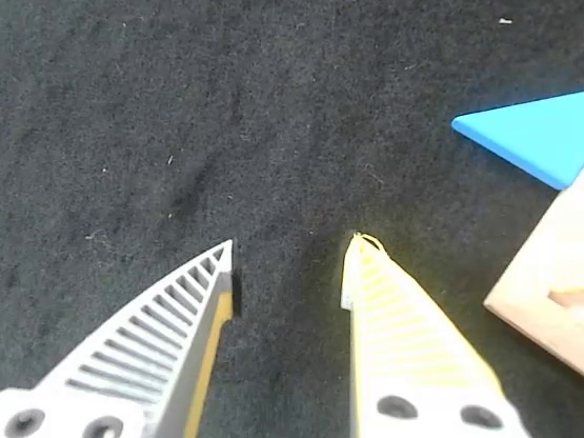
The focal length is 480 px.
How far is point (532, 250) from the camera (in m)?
0.123
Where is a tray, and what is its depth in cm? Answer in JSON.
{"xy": [554, 281], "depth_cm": 12.0}
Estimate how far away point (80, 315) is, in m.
0.156
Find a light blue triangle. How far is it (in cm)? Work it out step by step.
Pixel: (554, 134)
Endpoints: (527, 102), (543, 182)
Span in pixels = √((543 - 527)² + (182 - 102)²) = 82 px
Real span ≈ 2.2 cm
Distance = focal length × real span / span in pixels = 480 × 2.2 / 82 = 12.9 cm
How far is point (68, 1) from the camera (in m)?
0.182
